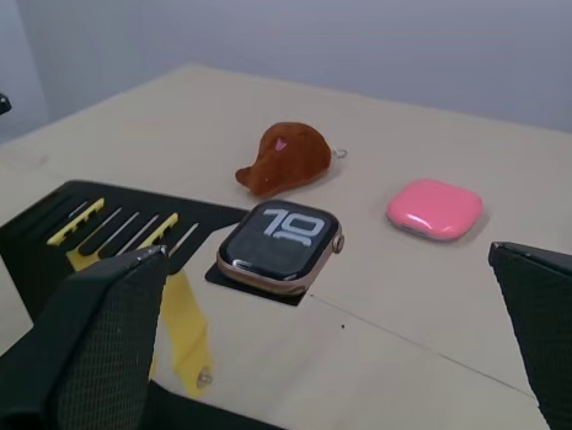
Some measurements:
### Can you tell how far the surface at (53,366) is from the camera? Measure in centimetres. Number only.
6.0

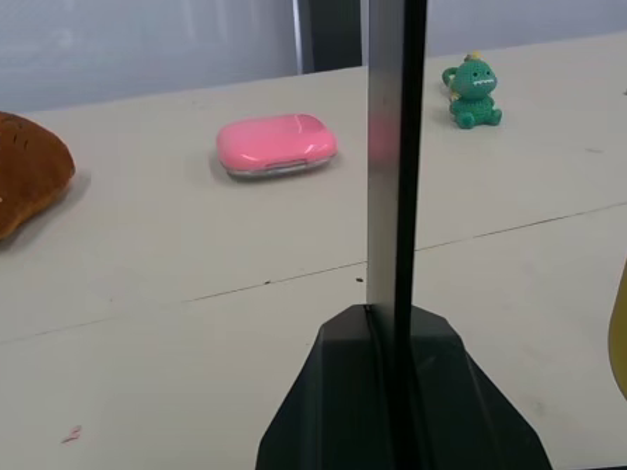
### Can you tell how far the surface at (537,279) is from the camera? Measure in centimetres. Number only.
24.4

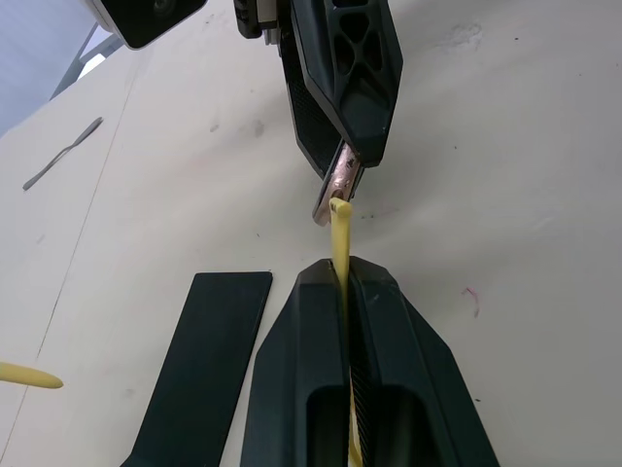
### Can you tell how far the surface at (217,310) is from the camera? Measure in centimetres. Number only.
20.9

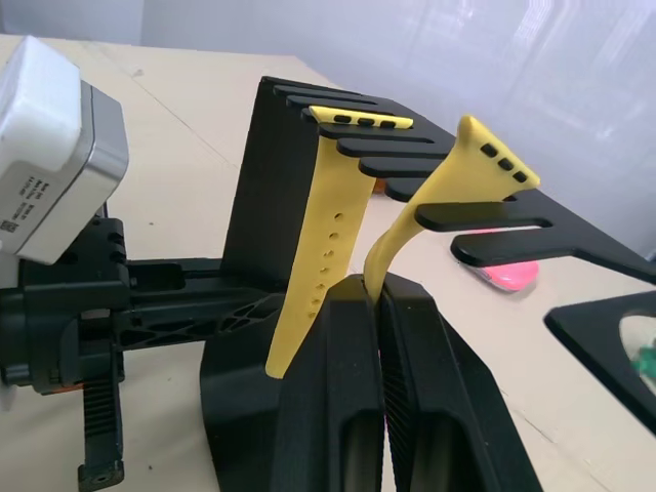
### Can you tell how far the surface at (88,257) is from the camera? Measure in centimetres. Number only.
12.9

